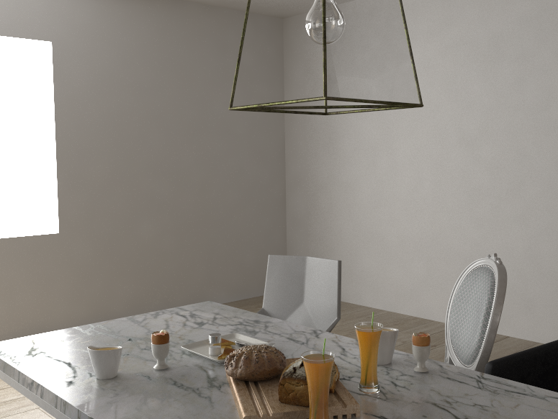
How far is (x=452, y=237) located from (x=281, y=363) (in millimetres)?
2986

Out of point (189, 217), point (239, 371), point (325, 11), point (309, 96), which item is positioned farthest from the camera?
point (309, 96)

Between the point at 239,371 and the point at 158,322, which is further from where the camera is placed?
the point at 158,322

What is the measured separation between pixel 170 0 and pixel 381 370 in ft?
12.5

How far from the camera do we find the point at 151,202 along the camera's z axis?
477cm

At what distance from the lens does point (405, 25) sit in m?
1.38

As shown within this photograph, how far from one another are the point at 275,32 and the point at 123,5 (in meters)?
1.40

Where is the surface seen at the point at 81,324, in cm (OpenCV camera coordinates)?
(-135, 79, 446)

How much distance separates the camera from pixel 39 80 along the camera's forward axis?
4606 millimetres

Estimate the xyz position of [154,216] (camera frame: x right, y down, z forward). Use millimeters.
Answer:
(-922, 50, 4791)

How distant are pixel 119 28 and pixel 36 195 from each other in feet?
4.34

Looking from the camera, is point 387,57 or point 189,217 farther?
point 189,217

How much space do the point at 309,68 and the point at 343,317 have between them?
2073 mm

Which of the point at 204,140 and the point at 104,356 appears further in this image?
the point at 204,140

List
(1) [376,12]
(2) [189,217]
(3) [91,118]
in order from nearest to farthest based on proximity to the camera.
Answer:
(1) [376,12] < (3) [91,118] < (2) [189,217]

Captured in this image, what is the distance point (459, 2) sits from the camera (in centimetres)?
416

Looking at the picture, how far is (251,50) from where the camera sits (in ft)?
17.4

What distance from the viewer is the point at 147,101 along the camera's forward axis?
15.4ft

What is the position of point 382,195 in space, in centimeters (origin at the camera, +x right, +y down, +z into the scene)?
(78, -11, 478)

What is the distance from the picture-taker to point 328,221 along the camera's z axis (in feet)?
17.2

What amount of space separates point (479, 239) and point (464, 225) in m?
0.14

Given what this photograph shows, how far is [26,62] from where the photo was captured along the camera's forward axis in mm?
4539

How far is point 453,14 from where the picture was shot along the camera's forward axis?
13.8 feet
